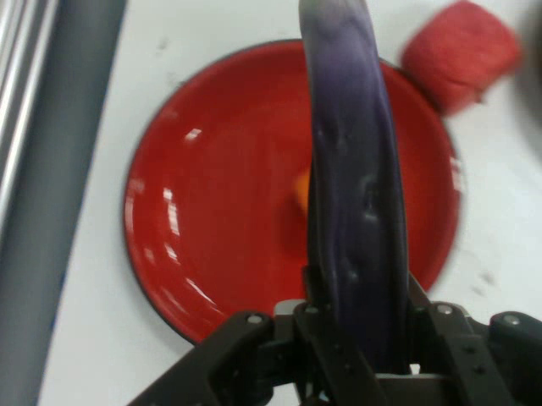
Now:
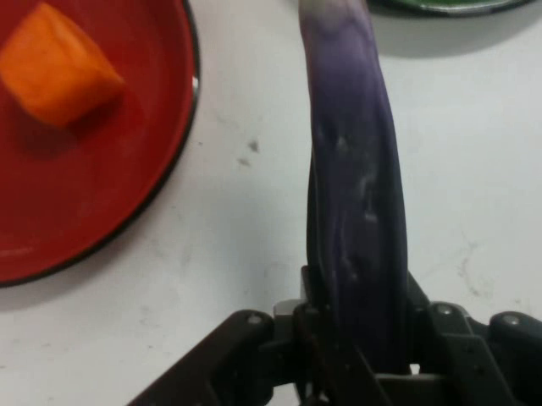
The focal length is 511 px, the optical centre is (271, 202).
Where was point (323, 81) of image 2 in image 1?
moved
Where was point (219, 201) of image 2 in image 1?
hidden
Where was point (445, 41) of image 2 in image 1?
out of view
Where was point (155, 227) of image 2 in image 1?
hidden
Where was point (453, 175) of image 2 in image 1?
out of view
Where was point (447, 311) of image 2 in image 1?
on the gripper
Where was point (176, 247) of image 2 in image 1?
hidden
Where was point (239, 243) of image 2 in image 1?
hidden
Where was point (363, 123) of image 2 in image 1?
moved
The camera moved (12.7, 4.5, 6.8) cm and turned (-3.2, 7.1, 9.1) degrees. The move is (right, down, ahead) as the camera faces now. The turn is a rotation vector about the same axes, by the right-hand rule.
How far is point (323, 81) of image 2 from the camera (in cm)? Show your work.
In image 1: it moved, so can't triangulate
Estimated depth ≈ 15.0 cm
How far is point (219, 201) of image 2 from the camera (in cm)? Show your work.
In image 1: hidden, so can't triangulate
Estimated depth ≈ 31.2 cm
